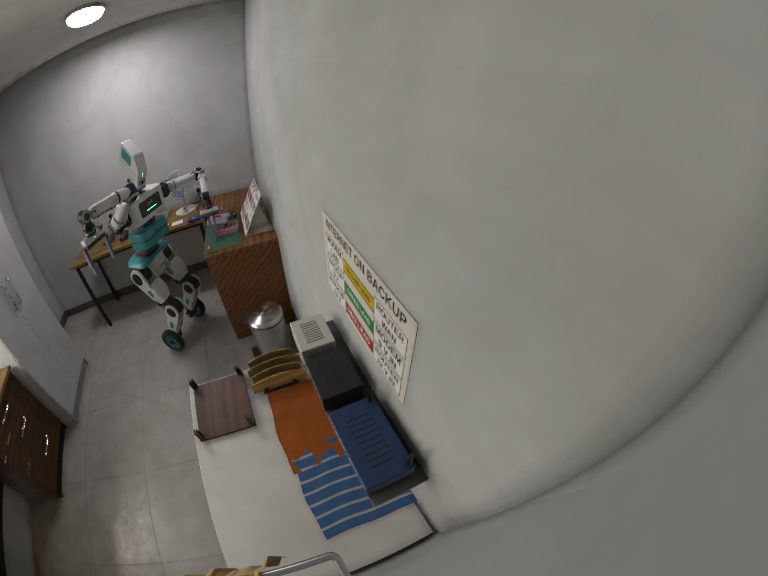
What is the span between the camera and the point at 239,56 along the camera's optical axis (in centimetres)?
175.4

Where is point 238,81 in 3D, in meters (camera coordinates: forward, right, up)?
(1.895, -1.251, 1.776)

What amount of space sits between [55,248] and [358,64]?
3.53 meters

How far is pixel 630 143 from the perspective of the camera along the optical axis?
0.365ft

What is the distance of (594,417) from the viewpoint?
178mm

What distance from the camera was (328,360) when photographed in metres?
0.74

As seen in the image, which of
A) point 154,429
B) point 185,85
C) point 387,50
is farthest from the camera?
point 185,85

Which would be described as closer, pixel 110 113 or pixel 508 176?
pixel 508 176

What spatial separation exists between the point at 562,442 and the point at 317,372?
0.60 metres

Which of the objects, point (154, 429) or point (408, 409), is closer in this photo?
point (408, 409)

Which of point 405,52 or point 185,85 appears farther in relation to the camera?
point 185,85

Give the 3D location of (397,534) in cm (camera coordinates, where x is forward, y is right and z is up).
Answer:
(63.0, 3.8, -69.3)

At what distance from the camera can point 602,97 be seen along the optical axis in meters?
0.11

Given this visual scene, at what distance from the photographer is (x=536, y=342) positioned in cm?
22.5

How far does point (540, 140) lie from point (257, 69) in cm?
177.0

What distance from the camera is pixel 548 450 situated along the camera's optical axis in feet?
0.76

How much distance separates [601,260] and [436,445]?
44.2 centimetres

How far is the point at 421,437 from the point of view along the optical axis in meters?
0.53

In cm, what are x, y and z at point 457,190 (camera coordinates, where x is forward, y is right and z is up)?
(26.3, 6.9, 9.2)

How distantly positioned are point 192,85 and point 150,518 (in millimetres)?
3138

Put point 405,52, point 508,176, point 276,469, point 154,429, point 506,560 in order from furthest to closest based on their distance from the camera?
point 154,429 > point 276,469 > point 405,52 > point 508,176 > point 506,560

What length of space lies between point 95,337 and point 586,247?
3.45 meters

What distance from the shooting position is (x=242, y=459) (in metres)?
0.77
